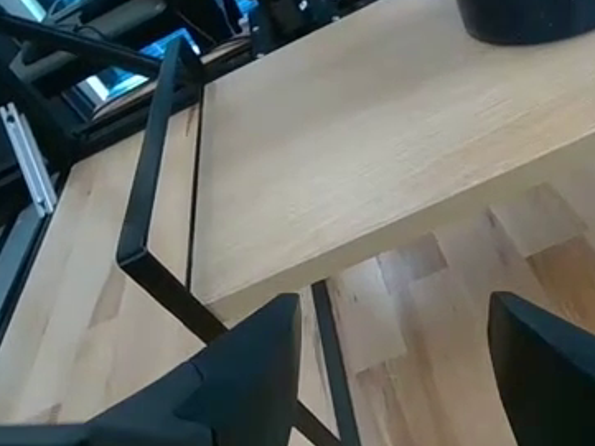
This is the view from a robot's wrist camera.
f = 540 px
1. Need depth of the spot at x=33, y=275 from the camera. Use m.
The camera is 0.594 m from the spot at x=33, y=275.
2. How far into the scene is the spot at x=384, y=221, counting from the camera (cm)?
18.3 cm.
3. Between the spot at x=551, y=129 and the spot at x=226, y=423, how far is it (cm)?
Just about 15.9 cm.
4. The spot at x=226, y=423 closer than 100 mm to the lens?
yes
